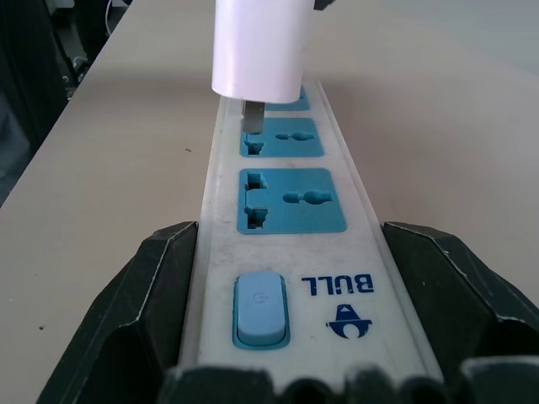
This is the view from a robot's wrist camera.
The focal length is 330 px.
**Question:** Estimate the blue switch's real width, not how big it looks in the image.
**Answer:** 1.2 centimeters

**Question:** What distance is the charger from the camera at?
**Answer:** 8.4 centimeters

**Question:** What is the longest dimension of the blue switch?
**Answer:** 1.8 centimeters

